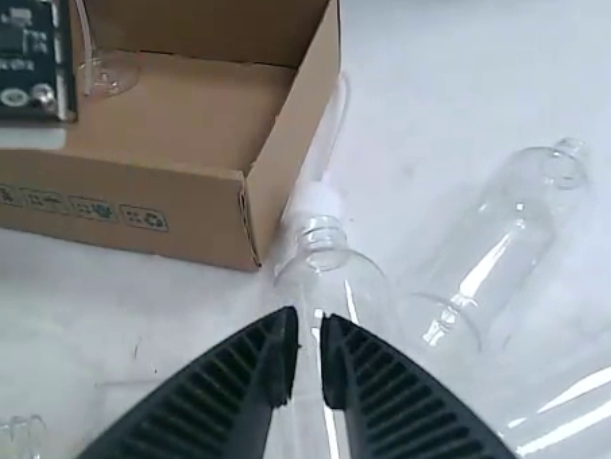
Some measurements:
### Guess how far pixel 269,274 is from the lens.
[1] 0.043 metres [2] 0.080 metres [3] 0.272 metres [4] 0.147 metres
3

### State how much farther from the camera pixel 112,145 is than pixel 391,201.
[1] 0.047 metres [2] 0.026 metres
1

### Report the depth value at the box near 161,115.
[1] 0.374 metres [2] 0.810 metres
1

